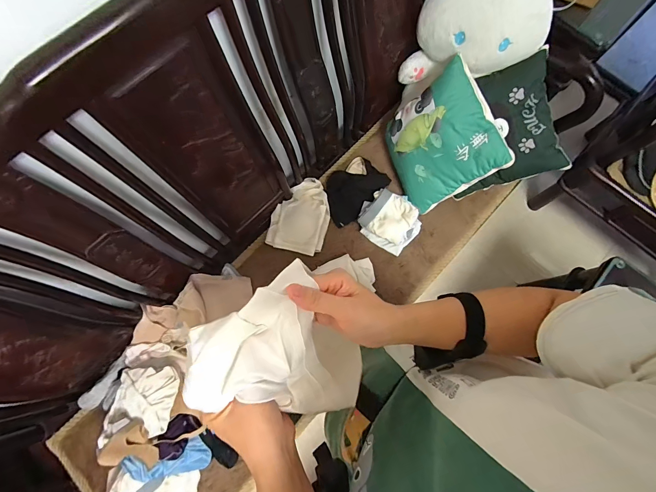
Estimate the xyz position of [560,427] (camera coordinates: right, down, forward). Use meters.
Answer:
(0.146, 0.114, 0.193)

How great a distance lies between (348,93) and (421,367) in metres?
0.781

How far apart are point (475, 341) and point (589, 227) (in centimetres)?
144.6

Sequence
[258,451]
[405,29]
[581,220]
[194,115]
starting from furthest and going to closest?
[581,220] → [405,29] → [194,115] → [258,451]

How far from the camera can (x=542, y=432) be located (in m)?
0.199

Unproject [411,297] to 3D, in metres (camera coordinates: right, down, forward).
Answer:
(0.260, 0.159, 0.969)

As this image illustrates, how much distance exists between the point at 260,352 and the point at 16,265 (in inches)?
22.65

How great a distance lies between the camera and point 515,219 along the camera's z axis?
1547 millimetres

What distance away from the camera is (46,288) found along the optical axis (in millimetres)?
660

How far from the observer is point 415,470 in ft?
0.954

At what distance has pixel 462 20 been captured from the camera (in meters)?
0.841

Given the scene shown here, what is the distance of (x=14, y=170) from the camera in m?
0.477

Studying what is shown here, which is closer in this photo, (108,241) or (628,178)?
(108,241)

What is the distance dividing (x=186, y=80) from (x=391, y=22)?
59.9 cm

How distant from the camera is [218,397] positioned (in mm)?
313

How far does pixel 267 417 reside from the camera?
0.304m

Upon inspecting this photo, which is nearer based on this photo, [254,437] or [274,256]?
[254,437]

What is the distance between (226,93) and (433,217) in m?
0.710

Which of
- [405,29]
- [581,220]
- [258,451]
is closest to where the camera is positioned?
[258,451]

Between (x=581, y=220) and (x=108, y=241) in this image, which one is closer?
(x=108, y=241)

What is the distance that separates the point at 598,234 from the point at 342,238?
1197mm

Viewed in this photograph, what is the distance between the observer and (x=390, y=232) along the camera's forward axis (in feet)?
3.240

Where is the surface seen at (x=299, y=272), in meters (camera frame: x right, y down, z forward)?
(-0.028, 0.026, 0.314)
